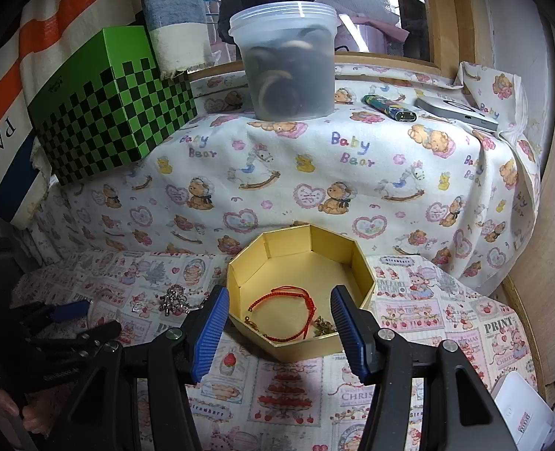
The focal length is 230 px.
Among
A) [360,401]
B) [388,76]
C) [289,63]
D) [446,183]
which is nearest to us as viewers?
[360,401]

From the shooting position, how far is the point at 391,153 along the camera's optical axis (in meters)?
0.156

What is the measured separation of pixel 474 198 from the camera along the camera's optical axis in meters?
0.160

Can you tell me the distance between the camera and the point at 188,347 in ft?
0.224

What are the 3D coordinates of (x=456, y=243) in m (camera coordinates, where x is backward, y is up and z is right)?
(-0.202, -0.019, 0.206)

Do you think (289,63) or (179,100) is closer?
(289,63)

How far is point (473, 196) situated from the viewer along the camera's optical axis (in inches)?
6.38

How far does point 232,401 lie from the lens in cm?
13.4

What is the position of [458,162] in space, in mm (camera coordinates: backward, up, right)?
(-150, 57, 162)

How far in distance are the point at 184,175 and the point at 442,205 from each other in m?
0.251

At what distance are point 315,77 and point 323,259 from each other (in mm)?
177

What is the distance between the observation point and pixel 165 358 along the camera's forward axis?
60 millimetres

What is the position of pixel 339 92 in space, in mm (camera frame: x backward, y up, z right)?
(-222, 153, 70)

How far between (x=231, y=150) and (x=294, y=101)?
0.219ft

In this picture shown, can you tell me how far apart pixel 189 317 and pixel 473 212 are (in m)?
0.253

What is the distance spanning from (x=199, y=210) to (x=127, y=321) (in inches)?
5.99

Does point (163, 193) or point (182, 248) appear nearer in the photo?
point (163, 193)

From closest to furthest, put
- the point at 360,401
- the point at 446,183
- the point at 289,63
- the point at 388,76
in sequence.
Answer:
the point at 360,401 < the point at 289,63 < the point at 446,183 < the point at 388,76

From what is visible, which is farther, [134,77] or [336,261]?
[336,261]

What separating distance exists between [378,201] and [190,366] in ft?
0.631

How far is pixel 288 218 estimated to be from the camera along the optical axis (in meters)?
0.220

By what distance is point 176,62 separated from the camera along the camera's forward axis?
6.21 inches

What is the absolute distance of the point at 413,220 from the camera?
19.8 centimetres
